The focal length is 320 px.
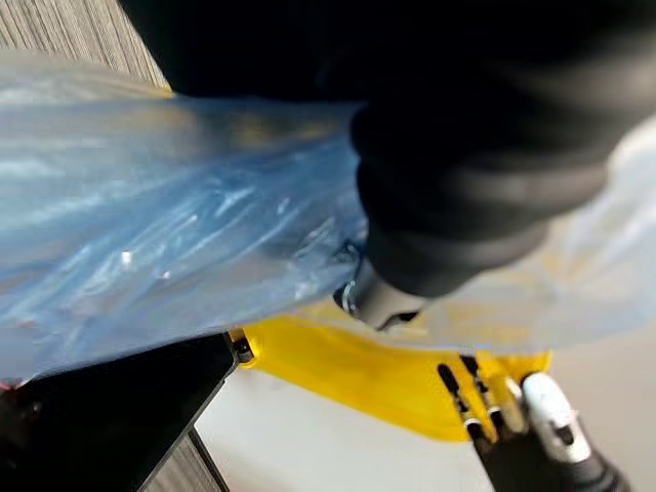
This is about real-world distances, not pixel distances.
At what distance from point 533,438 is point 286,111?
203 mm

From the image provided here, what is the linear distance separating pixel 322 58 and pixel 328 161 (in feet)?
0.139

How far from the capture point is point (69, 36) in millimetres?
504

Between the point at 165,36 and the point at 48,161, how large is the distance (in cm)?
6.9

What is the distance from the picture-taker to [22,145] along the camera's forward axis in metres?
0.115

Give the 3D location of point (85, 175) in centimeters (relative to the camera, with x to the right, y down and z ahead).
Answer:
(-9.2, -3.3, 11.9)

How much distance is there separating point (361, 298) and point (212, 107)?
0.244ft

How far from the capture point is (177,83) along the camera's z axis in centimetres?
9.9

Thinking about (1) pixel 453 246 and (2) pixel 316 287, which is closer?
(1) pixel 453 246

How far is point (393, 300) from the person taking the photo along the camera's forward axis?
8.7 cm

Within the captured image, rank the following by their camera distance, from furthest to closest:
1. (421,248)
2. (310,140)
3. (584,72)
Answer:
(310,140)
(421,248)
(584,72)

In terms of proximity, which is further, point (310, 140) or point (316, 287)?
point (316, 287)

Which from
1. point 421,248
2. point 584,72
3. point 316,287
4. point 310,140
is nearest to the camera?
point 584,72

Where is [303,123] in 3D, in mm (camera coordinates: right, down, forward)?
(-9, -40, 91)

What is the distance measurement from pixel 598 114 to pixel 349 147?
0.063 metres

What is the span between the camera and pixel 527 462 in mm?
182

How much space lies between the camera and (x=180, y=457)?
0.851 metres

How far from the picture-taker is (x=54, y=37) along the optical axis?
1.605ft

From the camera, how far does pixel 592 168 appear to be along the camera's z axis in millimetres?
46

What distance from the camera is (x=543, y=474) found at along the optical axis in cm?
17.6

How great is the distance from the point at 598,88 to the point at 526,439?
0.202 m

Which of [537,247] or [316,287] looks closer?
[537,247]

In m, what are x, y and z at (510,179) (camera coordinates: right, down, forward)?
(0.025, -0.012, 0.046)
